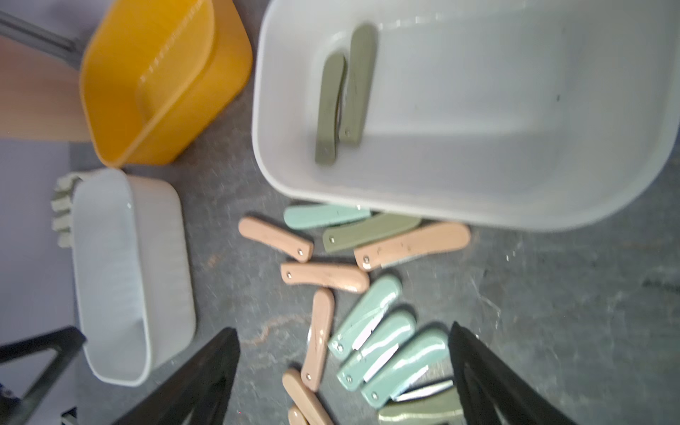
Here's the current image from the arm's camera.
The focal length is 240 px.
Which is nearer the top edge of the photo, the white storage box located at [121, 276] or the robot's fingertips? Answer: The white storage box located at [121, 276].
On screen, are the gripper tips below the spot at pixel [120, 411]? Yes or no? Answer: No.
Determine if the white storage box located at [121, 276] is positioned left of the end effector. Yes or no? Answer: Yes.
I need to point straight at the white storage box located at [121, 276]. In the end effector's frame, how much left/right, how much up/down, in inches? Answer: 13.2 in to the left / 6.3 in down.
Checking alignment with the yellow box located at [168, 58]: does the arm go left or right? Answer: Left.
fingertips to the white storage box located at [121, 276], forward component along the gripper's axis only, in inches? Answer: 8.4 in.
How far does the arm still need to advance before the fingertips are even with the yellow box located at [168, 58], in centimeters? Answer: 32.6 cm.
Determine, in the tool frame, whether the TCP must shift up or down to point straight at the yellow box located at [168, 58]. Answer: Up.
